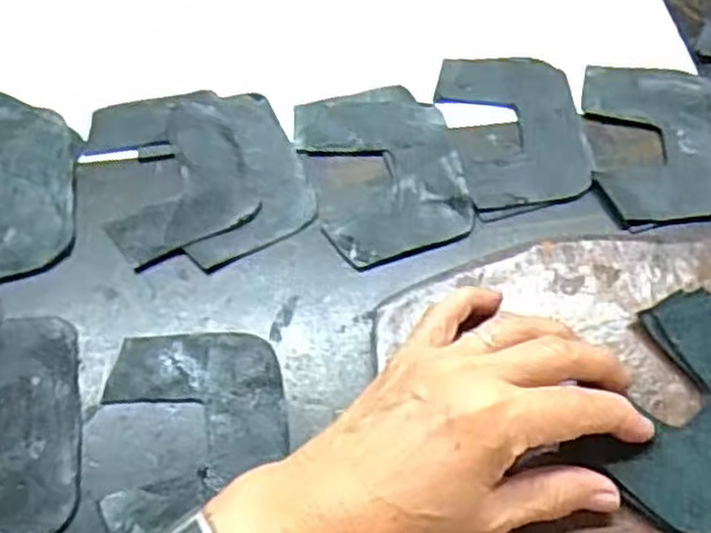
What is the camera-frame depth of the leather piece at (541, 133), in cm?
43.2
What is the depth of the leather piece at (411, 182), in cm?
41.0
